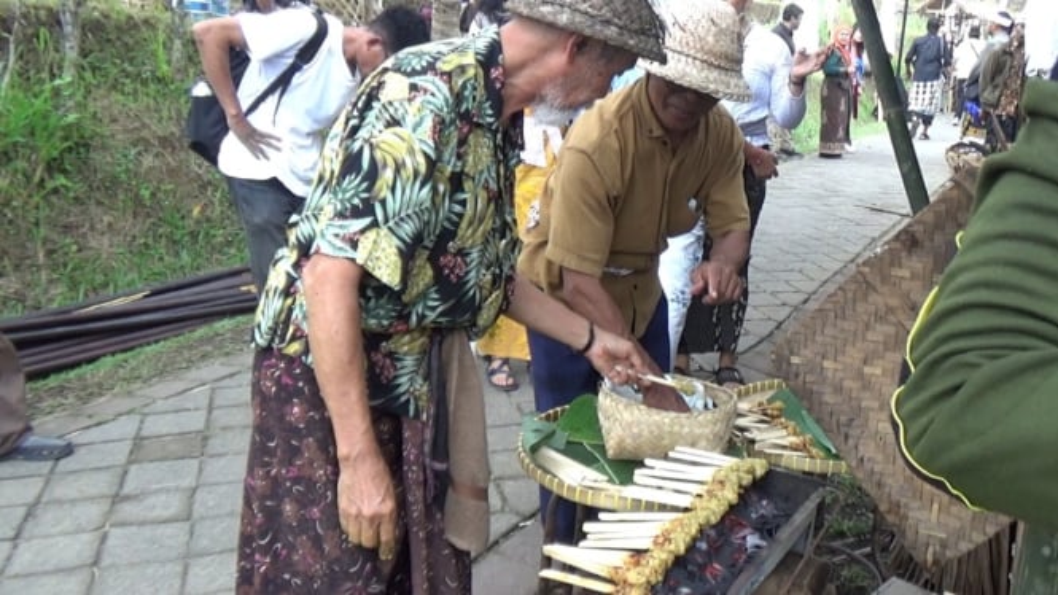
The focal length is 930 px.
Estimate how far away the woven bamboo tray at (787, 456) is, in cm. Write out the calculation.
Opposite edges: (735, 389), (848, 472)
Actual size ≈ 31.9 cm
Size in the image = √((848 - 735)² + (472 - 389)²) = 140 px
Depth = focal length · actual size / size in the image = 930 · 31.9 / 140 = 211.9 cm
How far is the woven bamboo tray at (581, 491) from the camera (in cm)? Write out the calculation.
Opposite edges: (547, 411), (650, 511)
Actual size ≈ 30.6 cm
Size in the image = √((650 - 547)² + (511 - 411)²) = 144 px
Depth = focal length · actual size / size in the image = 930 · 30.6 / 144 = 197.6 cm
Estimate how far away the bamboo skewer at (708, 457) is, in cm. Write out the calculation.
Opposite edges: (669, 451), (736, 461)
Actual size ≈ 14.8 cm
Size in the image = √((736 - 669)² + (461 - 451)²) = 68 px
Depth = focal length · actual size / size in the image = 930 · 14.8 / 68 = 202.4 cm
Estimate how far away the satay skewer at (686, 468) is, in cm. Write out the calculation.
Opposite edges: (644, 466), (713, 475)
Actual size ≈ 14.9 cm
Size in the image = √((713 - 644)² + (475 - 466)²) = 70 px
Depth = focal length · actual size / size in the image = 930 · 14.9 / 70 = 198.0 cm
